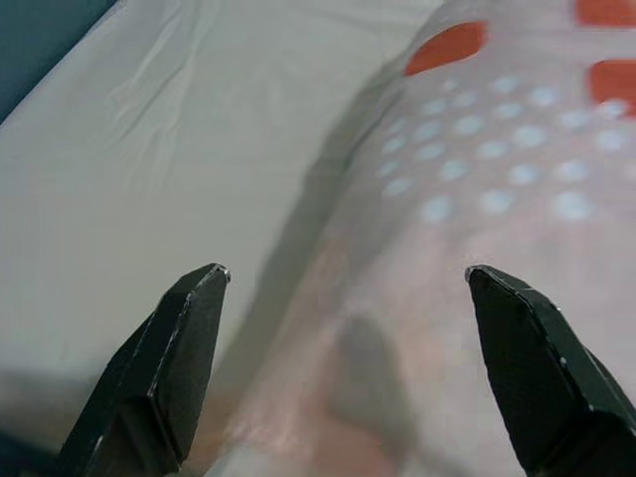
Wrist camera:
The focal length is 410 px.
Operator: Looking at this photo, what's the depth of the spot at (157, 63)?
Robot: about 51.2 centimeters
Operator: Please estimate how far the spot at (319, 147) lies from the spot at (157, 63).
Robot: about 27.5 centimeters
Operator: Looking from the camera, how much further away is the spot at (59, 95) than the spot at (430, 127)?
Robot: about 21.8 centimeters
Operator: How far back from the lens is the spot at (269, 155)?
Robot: about 38.2 centimeters
